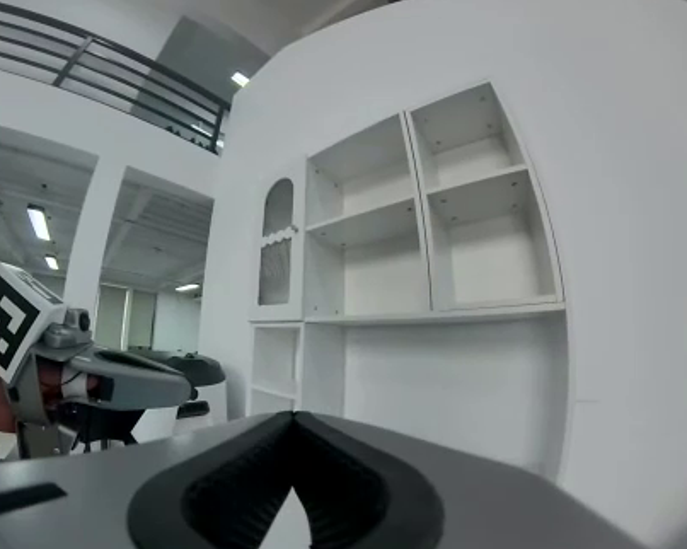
Comparing the spot at (473, 345) and the spot at (369, 115), the more distant object is the spot at (369, 115).
In the real scene, the spot at (369, 115) and the spot at (116, 367) are separated by 136.2 centimeters, point to point.
From where the picture was taken, the spot at (239, 67) is about 367.5 centimeters away.
Measured in 3D, the distance from the spot at (311, 159) to the spot at (239, 67) is 452.0 centimeters.
The spot at (116, 367) appears at a camera distance of 15.2 centimeters.
The distance from the spot at (70, 234) to the spot at (86, 348) is 447.9 centimeters.
